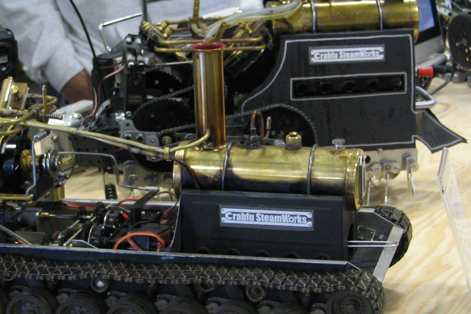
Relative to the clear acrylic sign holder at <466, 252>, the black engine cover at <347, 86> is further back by 20.2 cm.
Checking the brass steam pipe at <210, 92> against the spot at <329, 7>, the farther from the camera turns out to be the spot at <329, 7>.
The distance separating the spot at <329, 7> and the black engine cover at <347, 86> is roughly 8.6 cm.
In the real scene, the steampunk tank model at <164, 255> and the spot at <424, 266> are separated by 28.9 cm, point to point.
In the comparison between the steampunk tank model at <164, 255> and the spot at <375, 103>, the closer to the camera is the steampunk tank model at <164, 255>.
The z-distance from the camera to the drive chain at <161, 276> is 93.9 cm.
